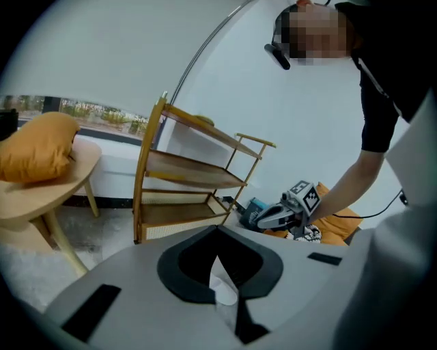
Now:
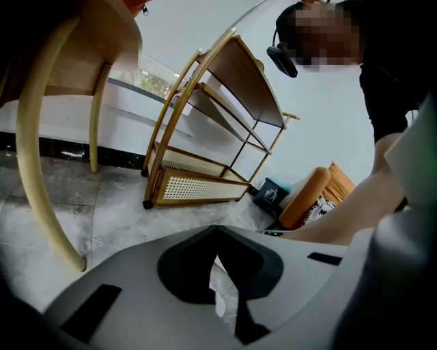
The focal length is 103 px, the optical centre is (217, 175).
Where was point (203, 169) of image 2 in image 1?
[187, 200]
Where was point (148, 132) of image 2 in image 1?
[131, 182]
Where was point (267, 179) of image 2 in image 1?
[251, 201]
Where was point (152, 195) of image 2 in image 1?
[138, 238]
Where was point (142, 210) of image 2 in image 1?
[133, 246]
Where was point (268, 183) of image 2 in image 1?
[252, 205]
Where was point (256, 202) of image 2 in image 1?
[242, 222]
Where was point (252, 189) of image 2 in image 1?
[240, 207]
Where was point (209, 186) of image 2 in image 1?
[182, 226]
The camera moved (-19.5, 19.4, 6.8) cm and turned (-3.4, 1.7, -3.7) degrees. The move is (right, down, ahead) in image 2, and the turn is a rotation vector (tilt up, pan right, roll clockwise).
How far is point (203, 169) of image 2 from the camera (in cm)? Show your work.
Same point in image 1: (187, 200)
Lens distortion: small
Without the rotation = (187, 200) rotated by (3.4, -1.7, 3.7) degrees = (183, 192)
Shift in y = 192 − 169 = 23 px
Pixels from centre = 192 − 175 = 17 px
Depth = (focal length × move down − pixels from centre × move ahead) ÷ shift = (103 × 19.4 − 17 × 6.8) ÷ 23 = (1998.2 − 115.6) ÷ 23 = 1882.6 ÷ 23 = 81.9 cm
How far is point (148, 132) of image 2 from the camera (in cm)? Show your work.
Same point in image 1: (131, 182)
Lens distortion: too large to triangulate
Depth by eye ≈ 44.6 cm
